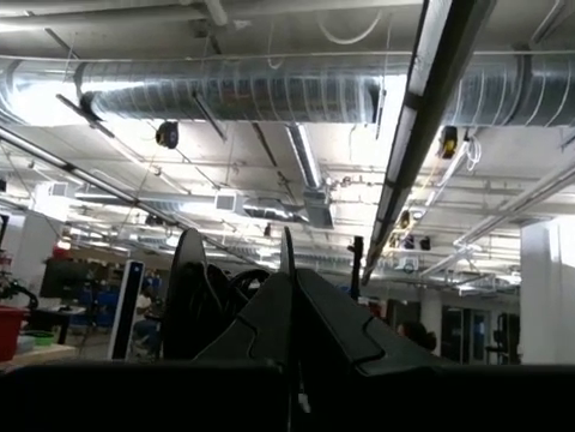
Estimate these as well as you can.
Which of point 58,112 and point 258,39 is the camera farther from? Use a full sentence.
Looking at point 58,112 and point 258,39, the one further back is point 58,112.
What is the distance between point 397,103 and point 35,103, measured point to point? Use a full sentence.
Point 35,103 lies at a distance from point 397,103 of about 2.8 metres.
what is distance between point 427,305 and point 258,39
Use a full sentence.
A straight line from point 427,305 to point 258,39 would be 4.4 metres long.
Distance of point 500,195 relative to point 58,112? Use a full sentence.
The distance from point 58,112 to point 500,195 is 4.7 metres.
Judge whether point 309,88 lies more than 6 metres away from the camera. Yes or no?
no
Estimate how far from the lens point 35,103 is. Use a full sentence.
The distance between the lens and point 35,103 is 3.1 metres.
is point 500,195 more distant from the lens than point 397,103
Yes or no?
yes
